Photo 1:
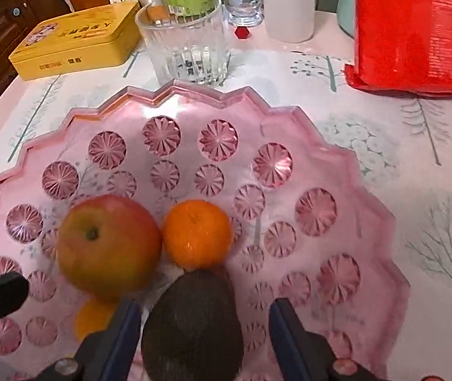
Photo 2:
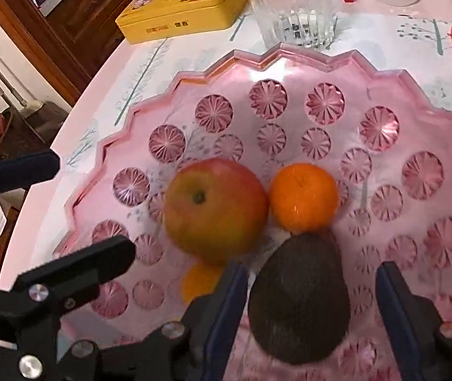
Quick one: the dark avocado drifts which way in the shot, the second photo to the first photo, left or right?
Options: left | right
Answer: left
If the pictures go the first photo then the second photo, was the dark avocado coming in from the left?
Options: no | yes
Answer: yes
